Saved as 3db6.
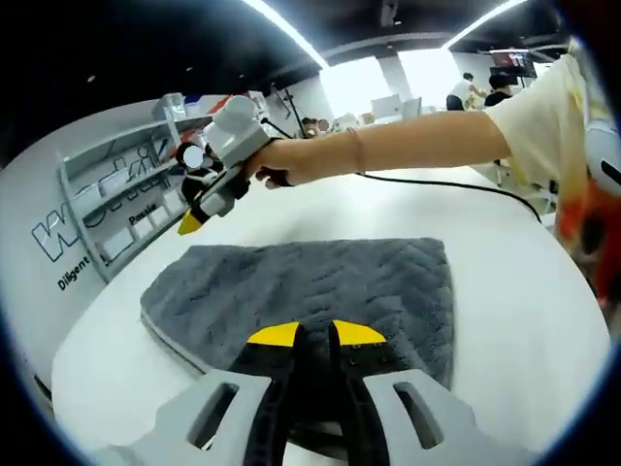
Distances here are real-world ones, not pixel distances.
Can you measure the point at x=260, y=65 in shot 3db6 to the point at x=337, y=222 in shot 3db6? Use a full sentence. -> The segment joining the point at x=260, y=65 in shot 3db6 and the point at x=337, y=222 in shot 3db6 has a length of 15.6 ft.
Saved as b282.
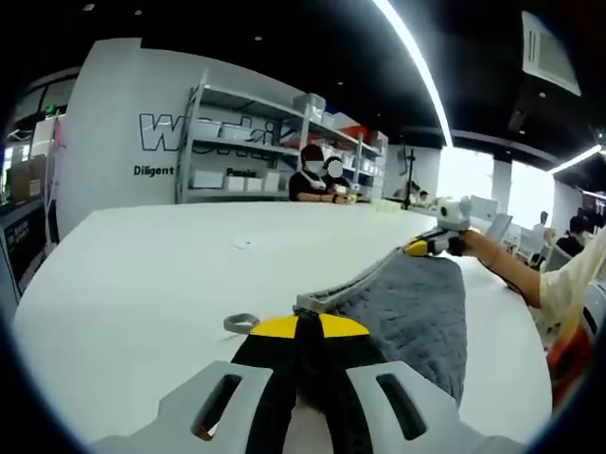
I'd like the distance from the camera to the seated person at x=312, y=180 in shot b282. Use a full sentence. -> The distance between the lens and the seated person at x=312, y=180 in shot b282 is 5.9 ft.
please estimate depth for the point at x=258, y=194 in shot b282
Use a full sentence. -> Relative to the camera, the point at x=258, y=194 in shot b282 sits at a depth of 8.1 ft.
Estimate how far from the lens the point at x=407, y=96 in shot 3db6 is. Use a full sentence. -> The point at x=407, y=96 in shot 3db6 appears at a camera distance of 14.0 ft.
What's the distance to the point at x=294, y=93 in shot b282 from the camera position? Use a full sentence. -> From the look of it, the point at x=294, y=93 in shot b282 is 9.8 ft from the camera.
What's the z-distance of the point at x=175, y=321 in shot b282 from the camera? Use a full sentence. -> From where the picture was taken, the point at x=175, y=321 in shot b282 is about 0.5 ft away.
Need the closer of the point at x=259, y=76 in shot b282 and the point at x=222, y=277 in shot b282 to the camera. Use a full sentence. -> Looking at the point at x=259, y=76 in shot b282 and the point at x=222, y=277 in shot b282, what sits nearer the lens is the point at x=222, y=277 in shot b282.
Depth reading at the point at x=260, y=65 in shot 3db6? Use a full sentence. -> From the lens, the point at x=260, y=65 in shot 3db6 is about 10.5 ft away.
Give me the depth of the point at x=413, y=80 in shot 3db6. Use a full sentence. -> The picture puts the point at x=413, y=80 in shot 3db6 at a depth of 13.0 ft.
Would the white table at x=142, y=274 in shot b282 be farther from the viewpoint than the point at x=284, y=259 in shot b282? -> no
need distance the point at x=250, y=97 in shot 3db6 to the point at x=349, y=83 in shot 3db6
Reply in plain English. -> Straight-line distance, the point at x=250, y=97 in shot 3db6 to the point at x=349, y=83 in shot 3db6: 8.8 ft.
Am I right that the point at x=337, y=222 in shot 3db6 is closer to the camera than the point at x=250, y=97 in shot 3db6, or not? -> yes
